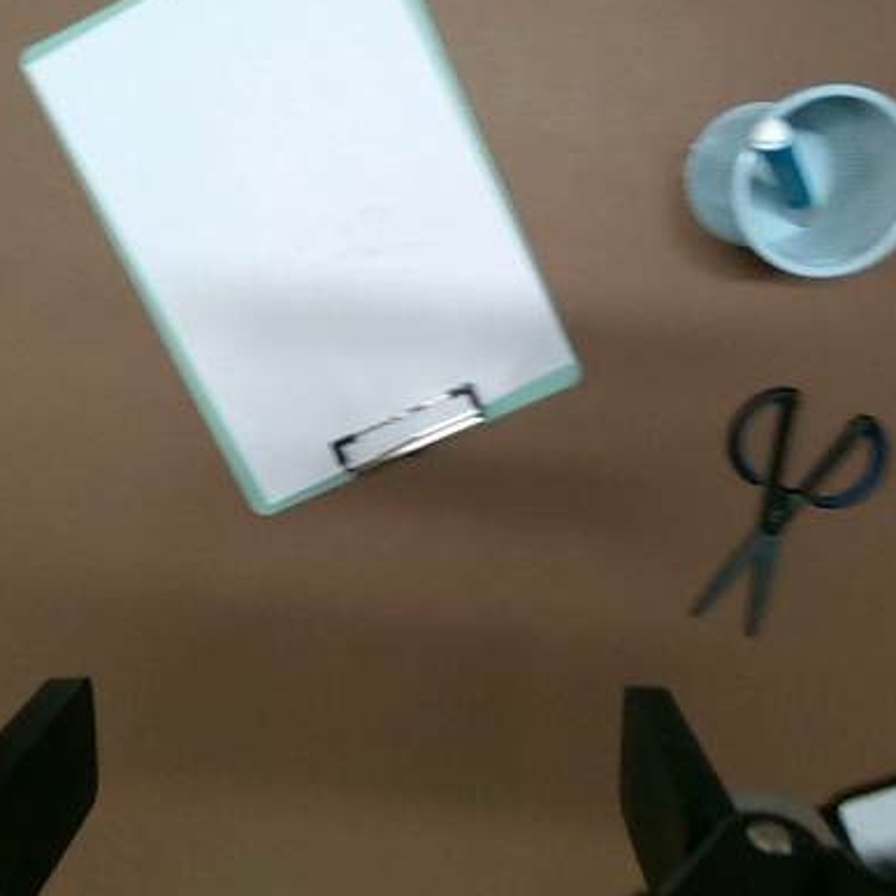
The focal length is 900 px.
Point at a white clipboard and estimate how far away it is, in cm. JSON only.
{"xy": [263, 121], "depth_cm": 51.7}
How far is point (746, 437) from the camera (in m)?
0.548
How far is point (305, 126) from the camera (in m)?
0.517
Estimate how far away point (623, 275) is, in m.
0.531
